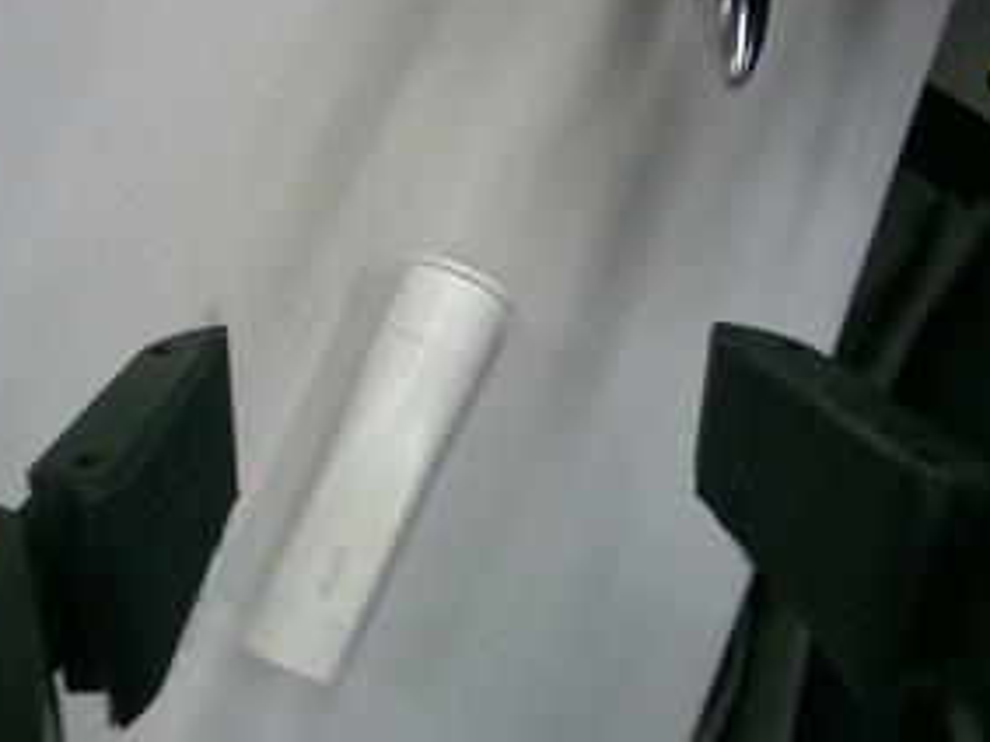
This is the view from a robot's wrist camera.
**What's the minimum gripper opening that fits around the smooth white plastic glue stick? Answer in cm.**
2.1 cm.

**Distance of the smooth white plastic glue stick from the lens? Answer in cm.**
15.9 cm.

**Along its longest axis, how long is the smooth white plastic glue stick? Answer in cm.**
8.7 cm.

